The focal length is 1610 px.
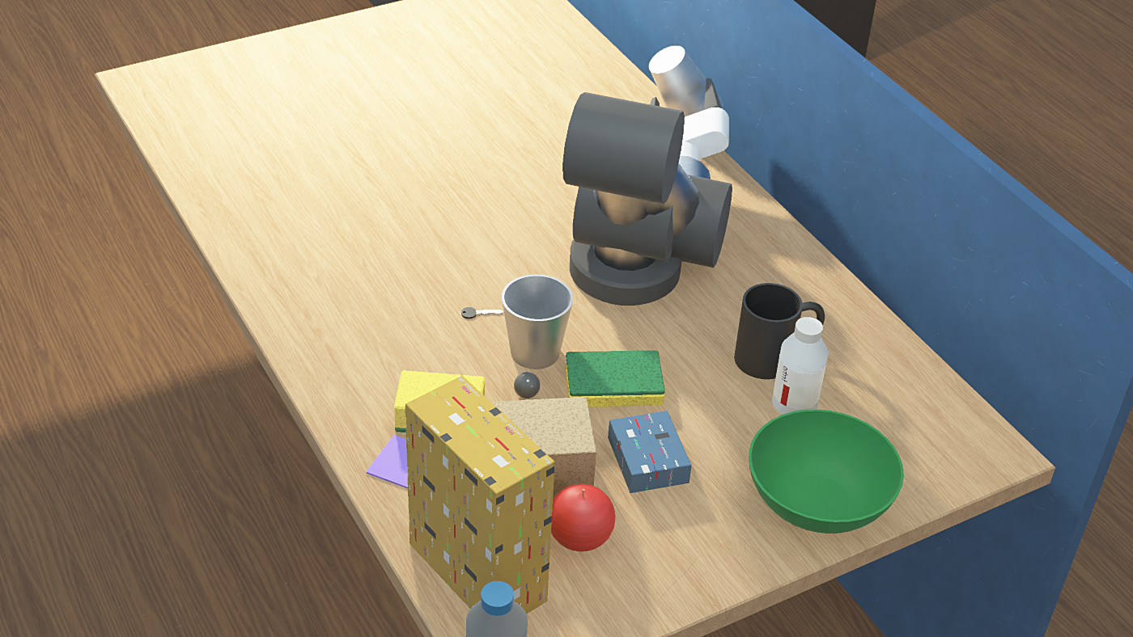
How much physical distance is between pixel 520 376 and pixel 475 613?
40.9 centimetres

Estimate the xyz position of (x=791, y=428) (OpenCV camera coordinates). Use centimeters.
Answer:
(24.9, 12.2, 177.8)

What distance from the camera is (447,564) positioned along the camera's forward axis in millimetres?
1622

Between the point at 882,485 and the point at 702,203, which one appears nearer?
the point at 882,485

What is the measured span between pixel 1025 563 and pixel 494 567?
2.649 ft

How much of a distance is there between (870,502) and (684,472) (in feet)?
0.664

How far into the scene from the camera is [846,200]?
2.127 metres

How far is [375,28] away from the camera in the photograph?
2444mm

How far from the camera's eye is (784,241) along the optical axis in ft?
6.870

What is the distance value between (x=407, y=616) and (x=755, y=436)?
0.821 metres

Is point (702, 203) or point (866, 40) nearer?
point (702, 203)

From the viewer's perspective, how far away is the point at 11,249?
2955 mm

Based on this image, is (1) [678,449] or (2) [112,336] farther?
(2) [112,336]

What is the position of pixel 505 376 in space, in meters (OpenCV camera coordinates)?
(-0.071, 0.068, 1.881)

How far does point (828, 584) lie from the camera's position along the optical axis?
8.007 feet

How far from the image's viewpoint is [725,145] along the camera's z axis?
2.082m

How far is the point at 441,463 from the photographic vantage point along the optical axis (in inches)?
60.42

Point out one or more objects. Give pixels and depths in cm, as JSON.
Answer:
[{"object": "box", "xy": [649, 452], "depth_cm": 175.6}, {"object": "key", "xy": [473, 312], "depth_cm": 195.9}]
